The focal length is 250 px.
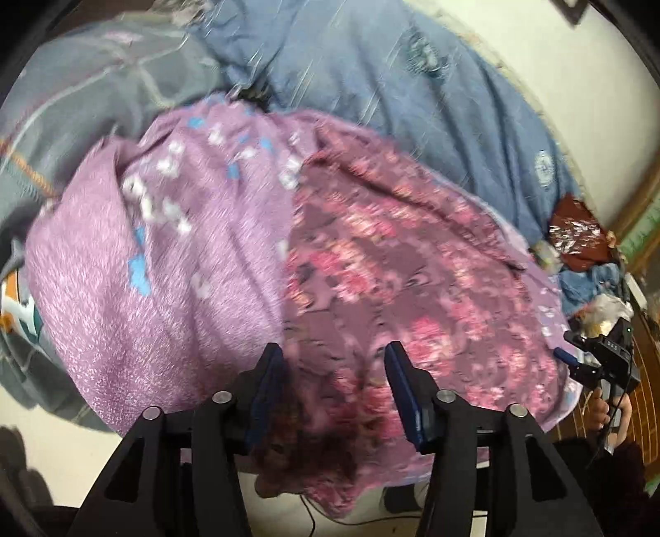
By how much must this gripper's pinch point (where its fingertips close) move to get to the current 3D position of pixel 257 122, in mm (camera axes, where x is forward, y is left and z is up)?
(170, 102, 255)

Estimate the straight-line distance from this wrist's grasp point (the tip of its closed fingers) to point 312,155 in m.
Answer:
0.24

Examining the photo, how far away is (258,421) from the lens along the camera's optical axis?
7.2cm

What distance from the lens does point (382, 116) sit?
1.536 feet

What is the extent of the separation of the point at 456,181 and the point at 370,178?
1.326ft

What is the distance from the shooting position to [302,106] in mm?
431

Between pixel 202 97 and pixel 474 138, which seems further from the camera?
pixel 474 138

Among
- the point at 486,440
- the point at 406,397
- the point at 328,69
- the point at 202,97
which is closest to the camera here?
the point at 486,440

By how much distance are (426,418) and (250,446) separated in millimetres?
55

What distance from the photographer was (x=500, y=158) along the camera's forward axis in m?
0.56

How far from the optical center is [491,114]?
0.50 meters

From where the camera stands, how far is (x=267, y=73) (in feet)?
1.21

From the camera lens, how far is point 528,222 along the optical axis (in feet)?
2.24

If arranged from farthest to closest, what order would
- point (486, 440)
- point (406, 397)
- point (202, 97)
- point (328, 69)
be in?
1. point (328, 69)
2. point (202, 97)
3. point (406, 397)
4. point (486, 440)

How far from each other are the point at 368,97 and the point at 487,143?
363 millimetres

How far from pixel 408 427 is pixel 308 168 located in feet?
0.84

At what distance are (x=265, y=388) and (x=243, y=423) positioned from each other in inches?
0.71

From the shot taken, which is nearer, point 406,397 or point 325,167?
point 406,397

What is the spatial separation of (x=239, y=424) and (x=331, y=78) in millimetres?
570

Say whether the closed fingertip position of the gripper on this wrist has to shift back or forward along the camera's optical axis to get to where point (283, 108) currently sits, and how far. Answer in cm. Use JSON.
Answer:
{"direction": "forward", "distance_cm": 29.9}

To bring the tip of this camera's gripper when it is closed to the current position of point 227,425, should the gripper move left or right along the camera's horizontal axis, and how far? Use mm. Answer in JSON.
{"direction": "left", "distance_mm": 31}

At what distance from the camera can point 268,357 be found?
9.9 cm

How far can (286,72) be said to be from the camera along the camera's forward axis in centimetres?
38.1

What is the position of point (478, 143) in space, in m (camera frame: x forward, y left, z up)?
(0.531, -0.397, 0.365)

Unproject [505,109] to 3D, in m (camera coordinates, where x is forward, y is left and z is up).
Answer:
(0.486, -0.509, 0.493)

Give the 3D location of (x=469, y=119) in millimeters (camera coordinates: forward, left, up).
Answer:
(499, -361, 416)

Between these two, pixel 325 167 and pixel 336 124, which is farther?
pixel 336 124
